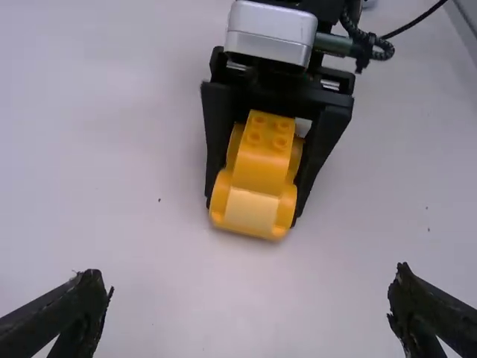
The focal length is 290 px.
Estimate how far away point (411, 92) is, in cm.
32.7
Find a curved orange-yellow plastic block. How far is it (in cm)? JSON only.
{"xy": [254, 194], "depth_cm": 18.7}
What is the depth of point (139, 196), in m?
0.219
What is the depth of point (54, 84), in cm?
28.1
